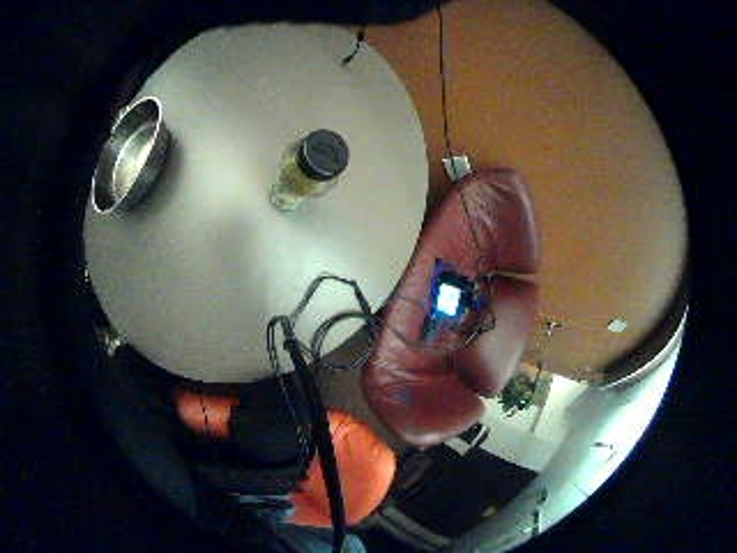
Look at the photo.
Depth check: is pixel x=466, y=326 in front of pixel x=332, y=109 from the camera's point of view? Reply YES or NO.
NO
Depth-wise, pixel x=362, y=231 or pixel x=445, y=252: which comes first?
pixel x=362, y=231
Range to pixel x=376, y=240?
approximately 37.9cm
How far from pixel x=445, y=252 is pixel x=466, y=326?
approximately 28.5cm
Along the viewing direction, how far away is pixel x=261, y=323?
approximately 25.9cm
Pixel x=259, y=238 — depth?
approximately 24.2cm
